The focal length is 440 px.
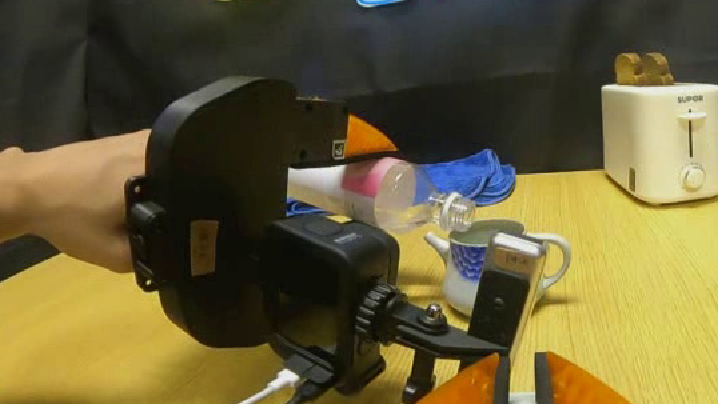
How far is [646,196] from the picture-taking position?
427 mm

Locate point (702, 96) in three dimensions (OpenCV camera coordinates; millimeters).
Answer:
(380, -138, 353)

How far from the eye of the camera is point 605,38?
55.7cm

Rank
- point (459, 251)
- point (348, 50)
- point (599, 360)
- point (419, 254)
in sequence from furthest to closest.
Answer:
point (348, 50), point (419, 254), point (459, 251), point (599, 360)

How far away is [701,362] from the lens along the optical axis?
172 millimetres

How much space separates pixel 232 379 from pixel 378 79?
594 mm

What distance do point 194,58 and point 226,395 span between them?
79.8 cm

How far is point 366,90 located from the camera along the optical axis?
73.1cm

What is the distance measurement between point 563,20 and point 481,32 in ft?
0.460

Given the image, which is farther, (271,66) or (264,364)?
(271,66)

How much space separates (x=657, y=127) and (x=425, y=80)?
0.399m

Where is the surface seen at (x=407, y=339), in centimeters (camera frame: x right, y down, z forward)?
(1.7, 6.4, 16.8)

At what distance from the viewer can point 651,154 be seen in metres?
0.404

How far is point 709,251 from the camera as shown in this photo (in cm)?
28.4

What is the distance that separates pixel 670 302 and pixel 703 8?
0.620 metres

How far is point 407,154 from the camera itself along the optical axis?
74.3cm

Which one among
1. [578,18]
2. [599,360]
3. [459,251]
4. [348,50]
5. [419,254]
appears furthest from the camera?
[348,50]

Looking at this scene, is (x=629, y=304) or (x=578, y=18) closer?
(x=629, y=304)

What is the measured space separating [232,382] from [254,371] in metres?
0.020

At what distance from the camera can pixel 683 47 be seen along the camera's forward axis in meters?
0.507

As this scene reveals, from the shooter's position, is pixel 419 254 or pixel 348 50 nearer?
pixel 419 254

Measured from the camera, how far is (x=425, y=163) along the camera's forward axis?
0.738 meters

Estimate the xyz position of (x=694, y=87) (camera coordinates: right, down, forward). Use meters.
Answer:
(0.377, -0.153, 0.362)
